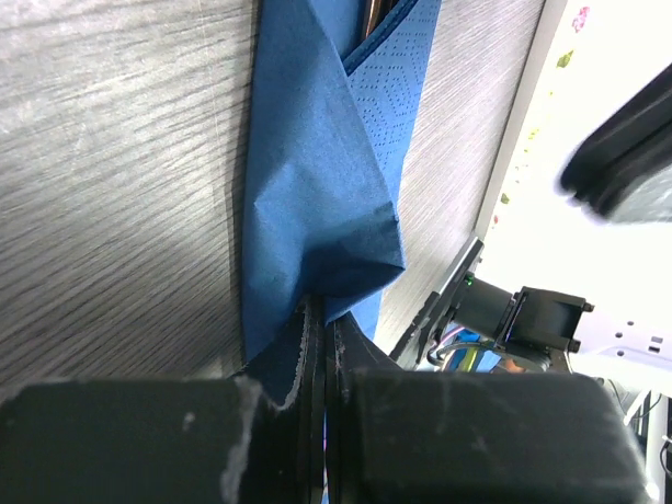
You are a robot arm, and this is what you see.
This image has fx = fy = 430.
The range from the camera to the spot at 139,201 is 7 cm.
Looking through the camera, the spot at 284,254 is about 11 cm away.
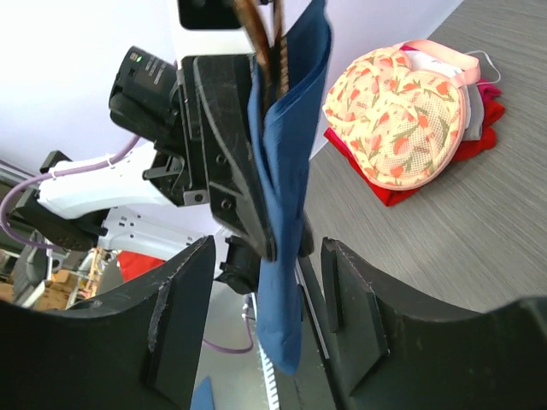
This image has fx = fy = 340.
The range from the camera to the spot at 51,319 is 4 cm.
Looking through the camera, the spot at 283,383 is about 54 cm away.
